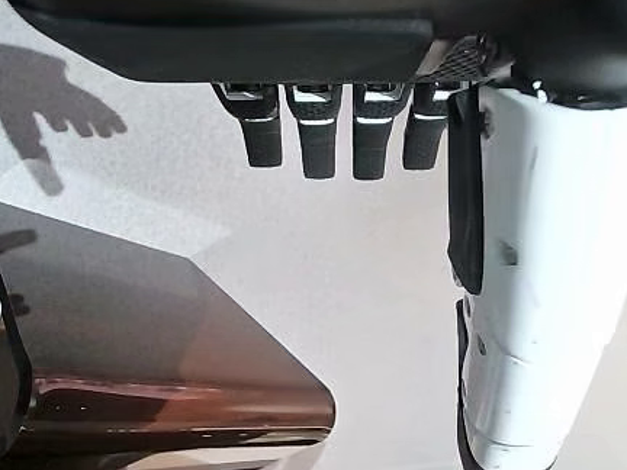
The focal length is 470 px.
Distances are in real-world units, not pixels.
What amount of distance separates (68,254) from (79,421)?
9.26 inches

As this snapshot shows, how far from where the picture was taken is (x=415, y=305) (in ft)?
3.541

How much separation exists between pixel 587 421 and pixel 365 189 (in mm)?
989

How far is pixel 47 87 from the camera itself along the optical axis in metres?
0.530

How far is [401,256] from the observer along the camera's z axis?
1009 mm

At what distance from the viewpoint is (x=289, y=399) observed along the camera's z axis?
0.416 meters

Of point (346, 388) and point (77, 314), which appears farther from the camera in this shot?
point (346, 388)

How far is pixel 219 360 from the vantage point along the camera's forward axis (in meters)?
0.412

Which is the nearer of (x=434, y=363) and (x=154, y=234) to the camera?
(x=154, y=234)

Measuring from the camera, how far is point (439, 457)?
129.3 cm

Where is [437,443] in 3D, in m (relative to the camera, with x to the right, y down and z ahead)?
(0.339, 0.563, 1.271)

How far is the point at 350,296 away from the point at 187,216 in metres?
0.389

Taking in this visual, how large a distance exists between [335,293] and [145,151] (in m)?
0.446

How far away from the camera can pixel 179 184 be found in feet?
2.151

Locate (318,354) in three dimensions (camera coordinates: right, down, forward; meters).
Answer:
(0.012, 0.228, 0.907)

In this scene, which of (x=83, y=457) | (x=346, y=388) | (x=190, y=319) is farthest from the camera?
(x=346, y=388)

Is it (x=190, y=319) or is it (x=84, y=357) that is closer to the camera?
(x=84, y=357)

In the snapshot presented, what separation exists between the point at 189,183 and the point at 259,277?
20.2 cm

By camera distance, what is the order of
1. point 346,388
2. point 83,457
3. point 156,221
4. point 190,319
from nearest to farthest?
point 83,457
point 190,319
point 156,221
point 346,388

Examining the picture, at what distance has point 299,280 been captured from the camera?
2.745 feet

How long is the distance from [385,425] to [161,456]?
0.859 metres

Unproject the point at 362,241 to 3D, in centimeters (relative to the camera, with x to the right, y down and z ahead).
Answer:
(9.8, 1.2, 92.0)

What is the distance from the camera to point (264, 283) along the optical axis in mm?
788
